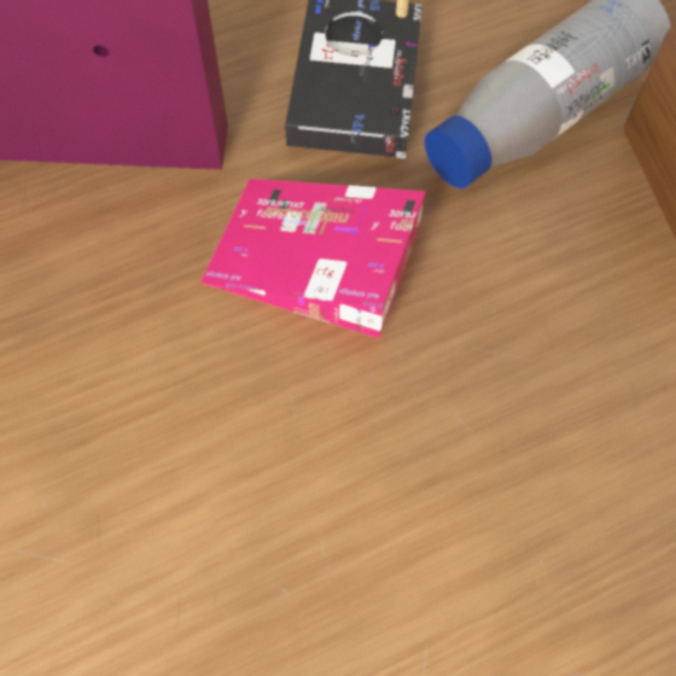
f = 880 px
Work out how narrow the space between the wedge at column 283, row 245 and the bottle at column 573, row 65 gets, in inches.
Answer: About 1in.
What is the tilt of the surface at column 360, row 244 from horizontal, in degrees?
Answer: About 19°.
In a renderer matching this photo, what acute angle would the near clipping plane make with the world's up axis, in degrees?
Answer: About 64°.
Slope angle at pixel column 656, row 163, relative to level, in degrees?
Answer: About 90°.
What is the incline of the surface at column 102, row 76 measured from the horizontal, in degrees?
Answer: About 90°.
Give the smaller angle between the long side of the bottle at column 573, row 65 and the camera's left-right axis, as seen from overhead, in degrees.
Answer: About 40°.
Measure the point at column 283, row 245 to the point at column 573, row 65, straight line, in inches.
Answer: About 6in.
